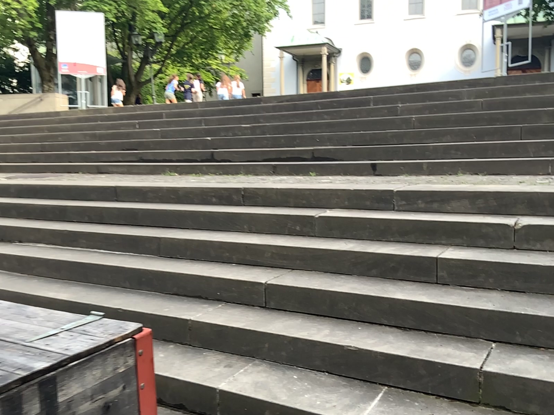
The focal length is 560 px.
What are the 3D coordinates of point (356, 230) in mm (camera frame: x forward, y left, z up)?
(3389, -484, -139)

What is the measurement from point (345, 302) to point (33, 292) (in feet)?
7.08

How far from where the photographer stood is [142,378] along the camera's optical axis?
158cm

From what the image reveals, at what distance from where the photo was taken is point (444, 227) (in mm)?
3171

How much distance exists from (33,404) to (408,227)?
7.90ft

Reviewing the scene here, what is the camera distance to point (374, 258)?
308cm

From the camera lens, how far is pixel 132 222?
4.28m

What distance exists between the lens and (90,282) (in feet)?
11.8

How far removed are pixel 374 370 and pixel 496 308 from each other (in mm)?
607

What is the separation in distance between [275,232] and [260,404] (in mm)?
1480

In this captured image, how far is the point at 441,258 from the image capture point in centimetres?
290

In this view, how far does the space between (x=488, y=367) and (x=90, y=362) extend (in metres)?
1.54

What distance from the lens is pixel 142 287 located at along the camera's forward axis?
11.1 ft

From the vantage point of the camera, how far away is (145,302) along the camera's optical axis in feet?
10.4

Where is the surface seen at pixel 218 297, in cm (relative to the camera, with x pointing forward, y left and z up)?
(313, 33, -51)

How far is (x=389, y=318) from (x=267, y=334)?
59cm

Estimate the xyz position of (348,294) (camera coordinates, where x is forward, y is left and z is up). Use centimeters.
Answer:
(285, -37, -45)

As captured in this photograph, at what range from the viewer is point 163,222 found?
416 centimetres
